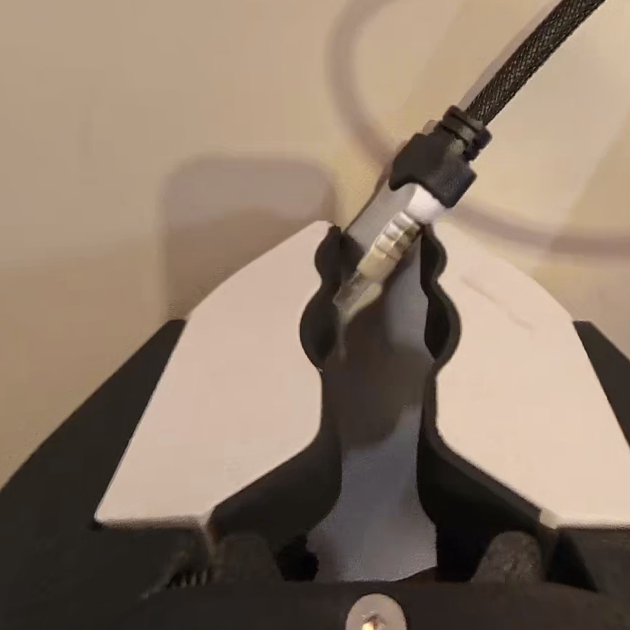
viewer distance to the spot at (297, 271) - 10.9 cm.
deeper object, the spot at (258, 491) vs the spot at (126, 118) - The spot at (126, 118).
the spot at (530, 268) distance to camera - 14.7 cm.
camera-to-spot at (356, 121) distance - 14.4 cm.
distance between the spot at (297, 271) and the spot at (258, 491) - 5.0 cm.
